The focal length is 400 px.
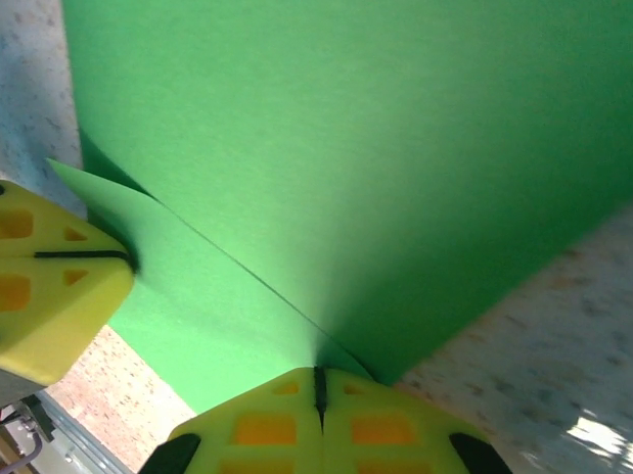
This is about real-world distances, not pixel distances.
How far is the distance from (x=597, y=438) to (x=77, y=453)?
442mm

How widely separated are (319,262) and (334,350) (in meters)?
0.022

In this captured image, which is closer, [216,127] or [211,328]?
[216,127]

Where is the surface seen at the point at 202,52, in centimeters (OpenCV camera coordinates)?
(-2.0, -3.2, 7.0)

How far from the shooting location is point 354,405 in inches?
2.83

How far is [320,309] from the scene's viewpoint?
0.274 ft

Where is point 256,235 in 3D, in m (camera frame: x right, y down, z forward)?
(-0.013, 0.000, 0.084)

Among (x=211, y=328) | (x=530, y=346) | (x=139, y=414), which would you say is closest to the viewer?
(x=530, y=346)

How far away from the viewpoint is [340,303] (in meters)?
0.079

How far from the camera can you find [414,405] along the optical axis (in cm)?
7.1

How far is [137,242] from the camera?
114 mm

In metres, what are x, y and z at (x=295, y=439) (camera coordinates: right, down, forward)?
(-0.003, 0.032, 0.063)

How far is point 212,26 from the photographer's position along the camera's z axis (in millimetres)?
67

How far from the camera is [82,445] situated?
1.131 ft

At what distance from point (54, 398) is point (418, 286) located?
1.217 feet

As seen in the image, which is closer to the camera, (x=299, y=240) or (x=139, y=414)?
(x=299, y=240)

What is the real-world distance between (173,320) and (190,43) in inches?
3.28

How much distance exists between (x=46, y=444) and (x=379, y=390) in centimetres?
53.6

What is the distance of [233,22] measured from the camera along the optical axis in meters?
0.064

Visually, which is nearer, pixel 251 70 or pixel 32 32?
pixel 251 70

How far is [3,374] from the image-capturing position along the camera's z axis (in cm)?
9.5

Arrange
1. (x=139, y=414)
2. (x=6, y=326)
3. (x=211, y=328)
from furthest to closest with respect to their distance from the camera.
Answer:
1. (x=139, y=414)
2. (x=211, y=328)
3. (x=6, y=326)

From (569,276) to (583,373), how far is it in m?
0.016
